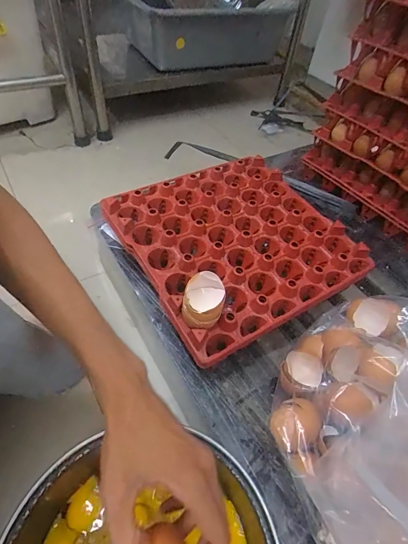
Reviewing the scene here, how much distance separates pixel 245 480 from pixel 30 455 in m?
0.301

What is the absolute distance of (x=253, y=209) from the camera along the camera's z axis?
1.570ft

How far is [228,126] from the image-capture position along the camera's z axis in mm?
1033

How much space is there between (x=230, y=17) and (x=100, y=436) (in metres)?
0.910

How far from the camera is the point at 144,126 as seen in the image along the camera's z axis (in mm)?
941

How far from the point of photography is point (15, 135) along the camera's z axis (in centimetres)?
88.5

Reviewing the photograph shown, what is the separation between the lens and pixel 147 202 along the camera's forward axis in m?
0.490

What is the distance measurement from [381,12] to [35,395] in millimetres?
657

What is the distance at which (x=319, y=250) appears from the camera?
45.4 cm

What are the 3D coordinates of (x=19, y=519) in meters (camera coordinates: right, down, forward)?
(-0.158, 0.212, 0.278)

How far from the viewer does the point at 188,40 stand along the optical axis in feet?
2.766

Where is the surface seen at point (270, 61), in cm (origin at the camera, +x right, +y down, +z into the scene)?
(19.3, -61.5, 94.9)

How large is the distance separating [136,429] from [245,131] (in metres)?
0.980

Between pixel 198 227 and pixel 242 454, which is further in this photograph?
pixel 198 227

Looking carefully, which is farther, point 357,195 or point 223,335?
point 357,195

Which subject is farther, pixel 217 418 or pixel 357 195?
pixel 357 195

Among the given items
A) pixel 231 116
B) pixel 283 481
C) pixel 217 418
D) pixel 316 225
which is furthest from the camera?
pixel 231 116

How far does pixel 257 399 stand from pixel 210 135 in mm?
910

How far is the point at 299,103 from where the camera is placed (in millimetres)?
1012

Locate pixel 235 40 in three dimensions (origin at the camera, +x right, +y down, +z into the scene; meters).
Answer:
(0.083, -0.609, 0.854)

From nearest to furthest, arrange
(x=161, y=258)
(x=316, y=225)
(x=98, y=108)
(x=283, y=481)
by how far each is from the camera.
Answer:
1. (x=283, y=481)
2. (x=161, y=258)
3. (x=316, y=225)
4. (x=98, y=108)

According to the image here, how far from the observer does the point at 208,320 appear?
345mm

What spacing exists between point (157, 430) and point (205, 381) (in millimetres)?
153
